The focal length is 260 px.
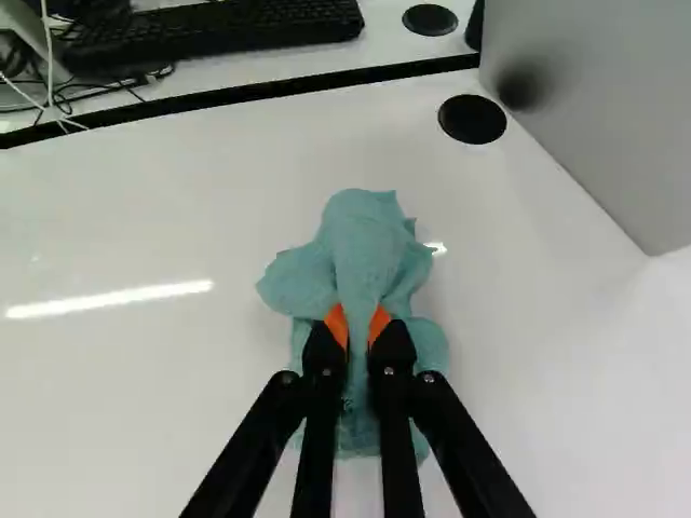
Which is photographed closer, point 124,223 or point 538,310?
point 538,310

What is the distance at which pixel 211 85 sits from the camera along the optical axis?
0.362 m

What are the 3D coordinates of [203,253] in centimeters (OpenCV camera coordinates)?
(-16.1, -1.6, 27.2)

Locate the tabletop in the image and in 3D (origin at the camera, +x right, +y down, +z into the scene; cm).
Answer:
(162, 248), at (-20.7, -2.1, 27.4)

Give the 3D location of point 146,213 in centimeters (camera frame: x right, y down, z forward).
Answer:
(-23.8, -6.3, 29.0)

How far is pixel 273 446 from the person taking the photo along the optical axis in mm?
106

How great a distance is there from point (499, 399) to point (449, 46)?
1.580ft

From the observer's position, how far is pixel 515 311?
9.70 inches

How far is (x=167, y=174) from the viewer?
0.310 m

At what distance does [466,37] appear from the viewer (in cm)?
38.4

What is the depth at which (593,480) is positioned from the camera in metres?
0.193

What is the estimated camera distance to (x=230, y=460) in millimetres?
89

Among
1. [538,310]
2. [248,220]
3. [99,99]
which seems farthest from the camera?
[99,99]

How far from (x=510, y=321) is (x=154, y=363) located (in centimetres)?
33.2

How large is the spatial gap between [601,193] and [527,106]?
135 millimetres

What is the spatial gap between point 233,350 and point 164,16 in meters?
0.510

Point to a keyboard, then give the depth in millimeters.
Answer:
(217, 30), 359 millimeters

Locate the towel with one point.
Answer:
[367, 248]

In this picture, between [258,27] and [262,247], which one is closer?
[262,247]

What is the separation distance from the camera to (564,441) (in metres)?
0.205
